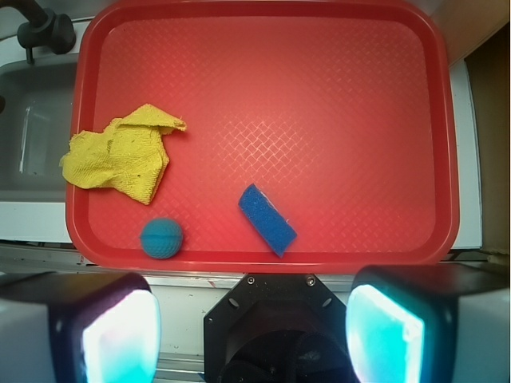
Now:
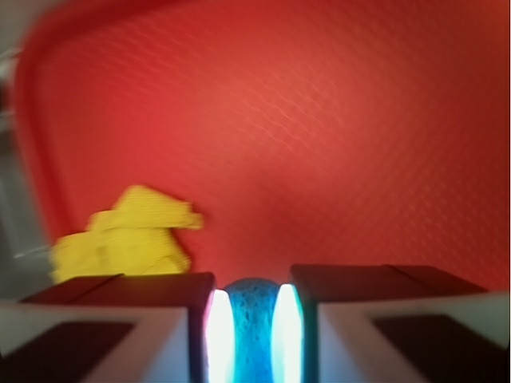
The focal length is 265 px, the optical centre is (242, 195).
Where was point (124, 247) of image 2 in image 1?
[126, 140]
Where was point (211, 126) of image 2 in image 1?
[209, 76]
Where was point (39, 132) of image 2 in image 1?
[90, 58]
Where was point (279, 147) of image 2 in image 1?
[250, 96]
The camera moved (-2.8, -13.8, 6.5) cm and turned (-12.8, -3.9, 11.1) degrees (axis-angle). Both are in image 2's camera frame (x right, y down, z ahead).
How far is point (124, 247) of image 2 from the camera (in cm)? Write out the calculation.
Match in image 1: (126, 140)
Lens distortion: small
Corrected for the turn = (126, 140) rotated by (12.8, 3.9, -11.1) degrees = (126, 101)
Shift in y = 101 − 247 = -146 px
Pixels from centre = 101 − 195 = -94 px
Depth = (focal length × move down − pixels from centre × move ahead) ÷ shift = (265 × (-13.8) − (-94) × 6.5) ÷ (-146) = (-3657 − (-611)) ÷ (-146) = -3046 ÷ (-146) = 20.9 cm
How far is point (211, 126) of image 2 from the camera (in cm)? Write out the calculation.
Match in image 1: (209, 76)
Lens distortion: small
Corrected for the turn = (209, 76) rotated by (12.8, 3.9, -11.1) degrees = (193, 6)
Shift in y = 6 − 126 = -120 px
Pixels from centre = 6 − 195 = -189 px
Depth = (focal length × move down − pixels from centre × move ahead) ÷ shift = (265 × (-13.8) − (-189) × 6.5) ÷ (-120) = (-3657 − (-1228.5)) ÷ (-120) = -2428.5 ÷ (-120) = 20.2 cm
